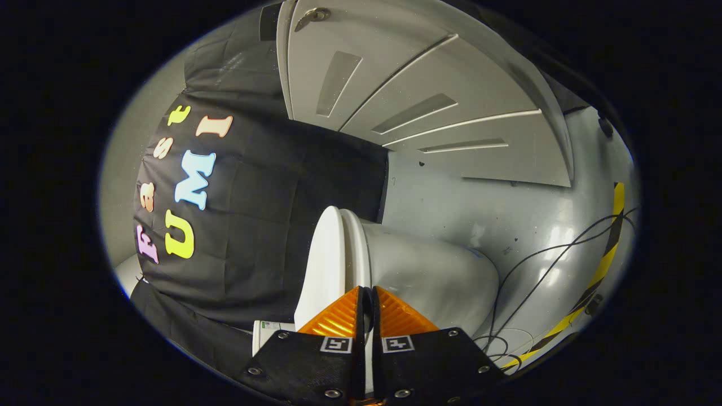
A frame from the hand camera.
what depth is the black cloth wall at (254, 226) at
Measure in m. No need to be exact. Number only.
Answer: 0.90
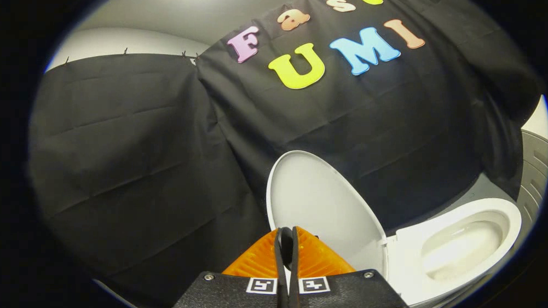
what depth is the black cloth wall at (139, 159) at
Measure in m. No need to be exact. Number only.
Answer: 0.67
